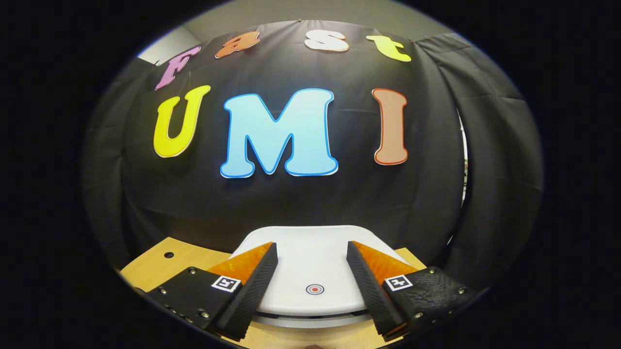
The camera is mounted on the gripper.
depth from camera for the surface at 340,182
~449 mm
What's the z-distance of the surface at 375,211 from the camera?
~499 mm
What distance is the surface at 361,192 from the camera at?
~473 mm
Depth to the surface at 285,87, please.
~387 mm
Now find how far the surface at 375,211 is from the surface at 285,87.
~555 mm
